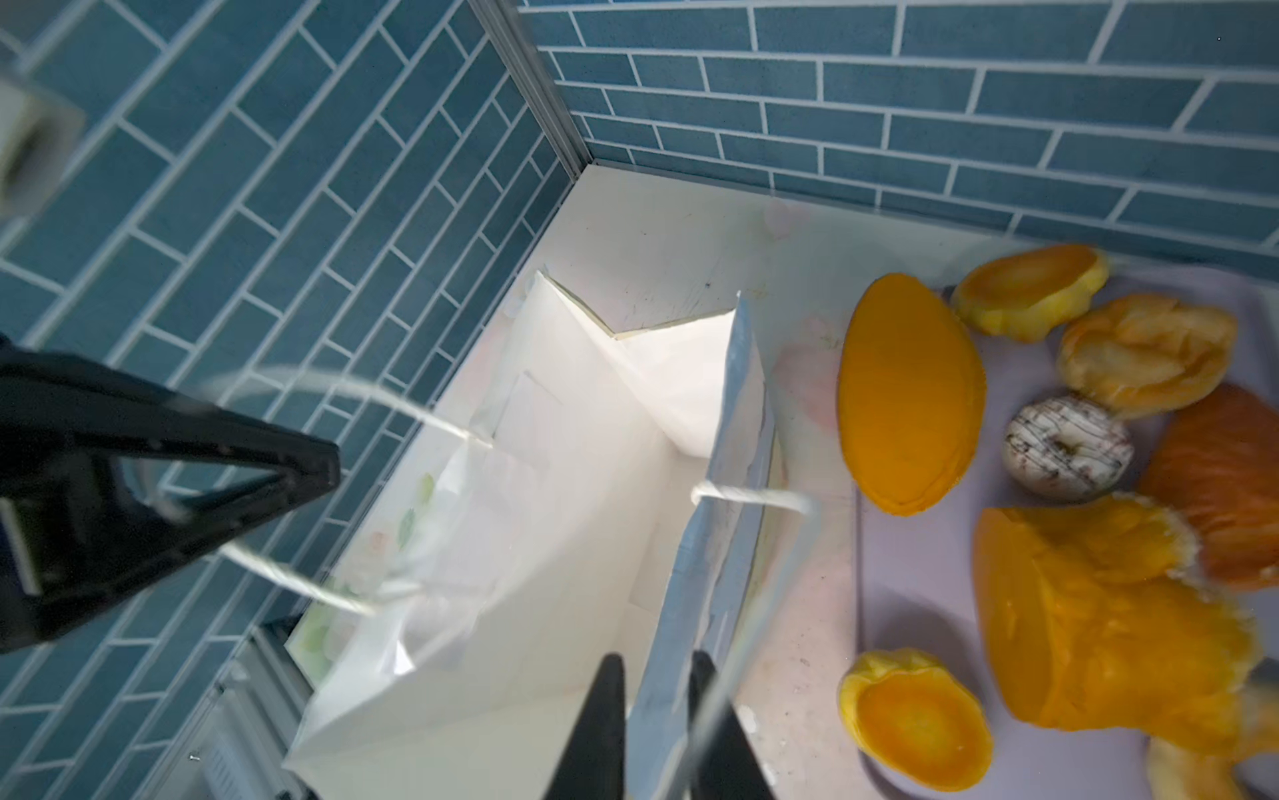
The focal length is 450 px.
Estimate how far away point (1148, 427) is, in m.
0.32
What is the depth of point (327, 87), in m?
0.43
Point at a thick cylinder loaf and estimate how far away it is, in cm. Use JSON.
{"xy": [1108, 609], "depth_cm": 22.5}
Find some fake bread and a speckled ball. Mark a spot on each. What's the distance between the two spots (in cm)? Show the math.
Fake bread: at (906, 409), depth ≈ 33.3 cm
Speckled ball: at (1070, 447), depth ≈ 31.6 cm
Gap in the image plane ≈ 10.8 cm
Depth gap = 33.3 - 31.6 = 1.7 cm
Straight-line distance = √(gap in the image plane² + depth gap²) = √(10.8² + 1.7²) = 10.9 cm
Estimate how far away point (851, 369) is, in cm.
35.9
